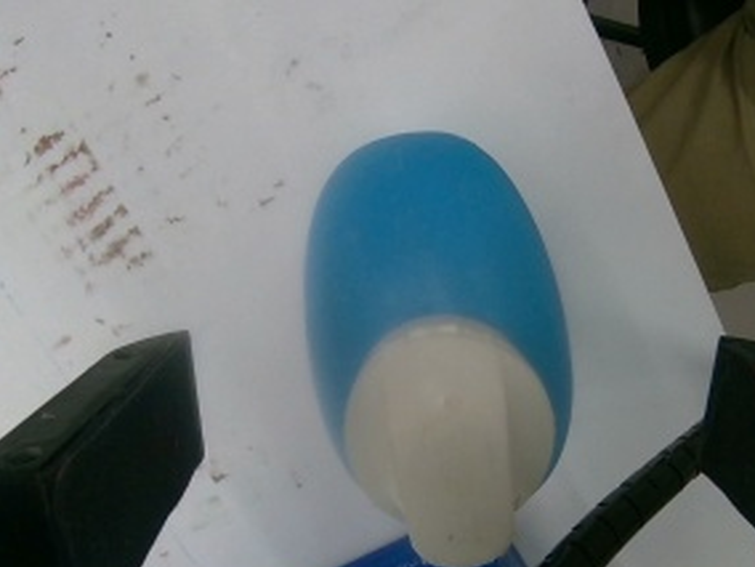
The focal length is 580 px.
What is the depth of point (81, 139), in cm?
27.1
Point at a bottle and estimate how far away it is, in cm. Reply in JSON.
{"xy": [439, 350], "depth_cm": 9.1}
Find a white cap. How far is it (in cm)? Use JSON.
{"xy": [450, 419], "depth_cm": 8.5}
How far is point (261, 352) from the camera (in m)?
0.29
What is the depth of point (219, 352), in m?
0.29
